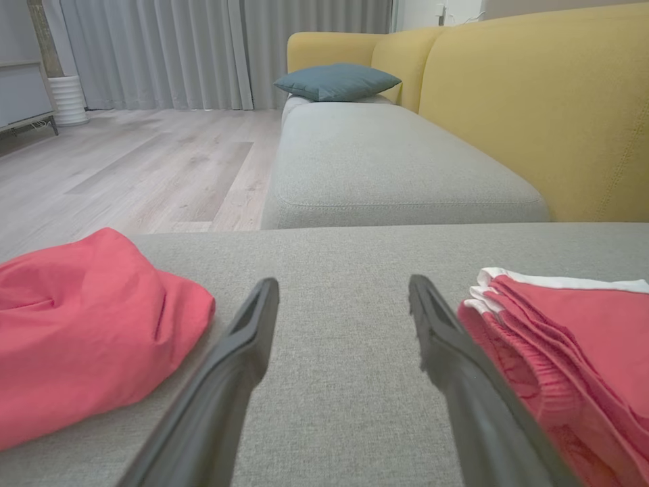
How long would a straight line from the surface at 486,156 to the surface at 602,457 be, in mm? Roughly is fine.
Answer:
It's about 807 mm.
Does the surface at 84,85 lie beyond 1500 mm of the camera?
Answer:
Yes
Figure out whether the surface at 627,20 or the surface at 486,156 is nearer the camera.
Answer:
The surface at 627,20 is closer.
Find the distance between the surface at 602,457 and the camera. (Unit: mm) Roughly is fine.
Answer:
It's about 131 mm away.
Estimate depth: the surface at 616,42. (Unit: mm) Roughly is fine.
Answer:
About 534 mm.
